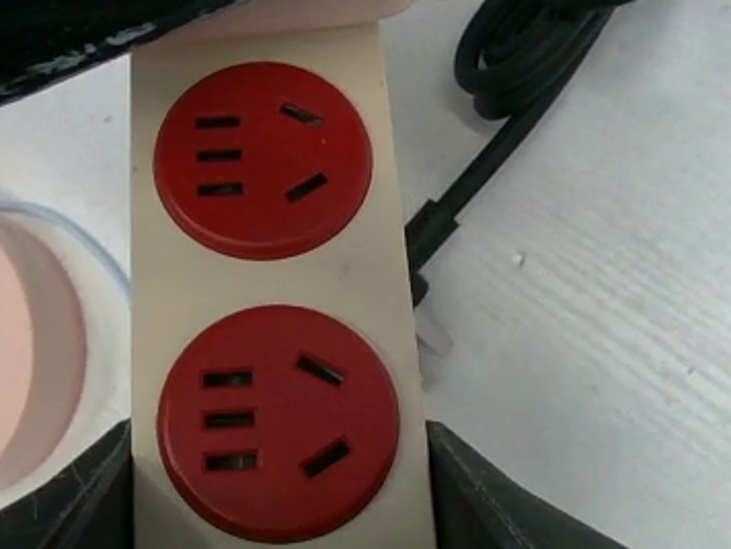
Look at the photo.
How far away does the spot at [522, 502] sit from the point where this was shot? Use cm. No need to be exact. Return JSON. -> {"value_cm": 10}
How far away does the spot at [672, 184] sit from the point where this was shot? Use cm. No need to be exact. Return JSON. -> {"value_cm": 23}
How far away does the spot at [167, 134] sit from the point where this was shot? Use cm. No need to be exact. Return JSON. -> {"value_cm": 13}
How far away does the spot at [703, 521] sit from the point where this was shot? Use cm. No need to be exact. Return JSON. -> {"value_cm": 22}
